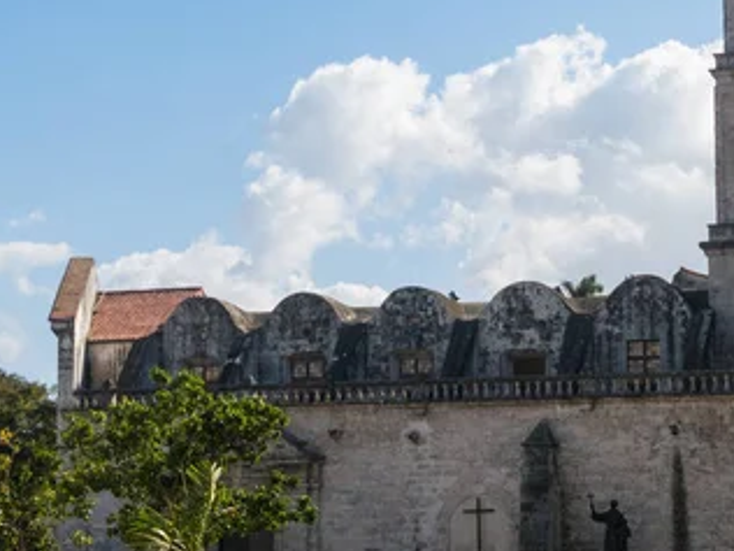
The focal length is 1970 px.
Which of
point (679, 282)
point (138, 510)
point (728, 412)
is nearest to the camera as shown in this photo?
point (138, 510)

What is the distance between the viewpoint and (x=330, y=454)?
46.3 m

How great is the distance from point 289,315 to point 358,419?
156 inches

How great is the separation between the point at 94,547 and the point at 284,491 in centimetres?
806

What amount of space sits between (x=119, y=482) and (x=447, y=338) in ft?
46.9

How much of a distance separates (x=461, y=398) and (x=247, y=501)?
550 inches

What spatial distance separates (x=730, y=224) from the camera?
46.7 metres

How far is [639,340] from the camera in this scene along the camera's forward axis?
150 ft

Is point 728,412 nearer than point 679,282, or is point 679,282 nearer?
point 728,412

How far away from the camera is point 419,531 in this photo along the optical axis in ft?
149

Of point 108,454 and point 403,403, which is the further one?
point 403,403

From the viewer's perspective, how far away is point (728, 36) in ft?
157

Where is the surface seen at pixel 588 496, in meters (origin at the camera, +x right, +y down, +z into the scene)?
(4.95, 4.92, 44.11)

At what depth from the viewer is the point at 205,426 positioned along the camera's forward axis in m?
34.1

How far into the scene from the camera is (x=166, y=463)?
34160mm

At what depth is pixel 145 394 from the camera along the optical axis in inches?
1879

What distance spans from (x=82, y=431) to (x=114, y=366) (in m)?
14.6

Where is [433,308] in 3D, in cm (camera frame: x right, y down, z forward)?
(161, 79, 4795)

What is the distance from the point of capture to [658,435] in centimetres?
4381

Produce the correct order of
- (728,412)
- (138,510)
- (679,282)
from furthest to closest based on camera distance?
(679,282) > (728,412) > (138,510)

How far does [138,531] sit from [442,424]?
73.2ft

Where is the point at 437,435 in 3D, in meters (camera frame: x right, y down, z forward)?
(1.63, 3.70, 45.62)

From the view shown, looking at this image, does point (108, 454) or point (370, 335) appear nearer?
point (108, 454)
